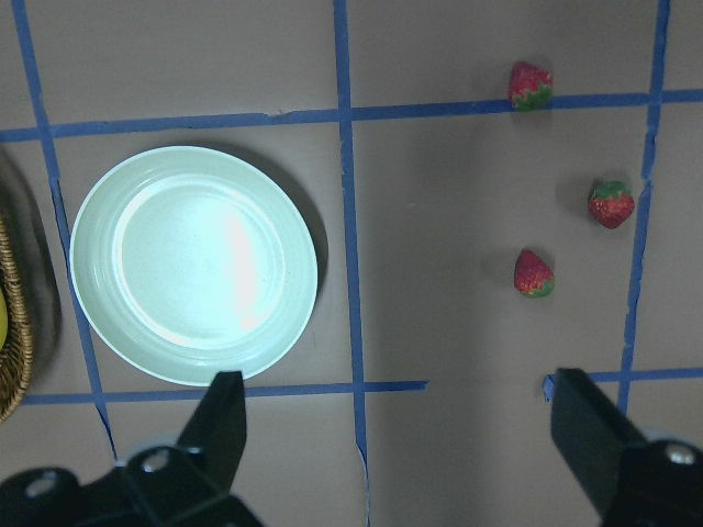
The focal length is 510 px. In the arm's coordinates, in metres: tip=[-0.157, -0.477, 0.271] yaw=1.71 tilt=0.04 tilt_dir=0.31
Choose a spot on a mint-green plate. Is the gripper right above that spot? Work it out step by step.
Mint-green plate: pixel (193, 264)
Spot straight below the gripper: (379, 227)
Offset right in the image ≈ -0.155 m
Offset up in the image ≈ -0.027 m
Image right, in the arm's axes = (cos(yaw), sin(yaw)) = (cos(1.71), sin(1.71)) = (-0.139, 0.990)
Image up, in the arm's axes = (-sin(yaw), cos(yaw)) = (-0.990, -0.139)
Move = offset right × image right + offset up × image up = -0.155 × (-0.139, 0.990) + (-0.027) × (-0.990, -0.139) = (0.048, -0.150) m
Target = tip + move = (-0.157, -0.477) + (0.048, -0.150) = (-0.109, -0.627) m
Length of the move = √(0.048² + (-0.150)²) = 0.157 m
Lined up (within 0.02 m)? 0.157 ≥ 0.02, so no
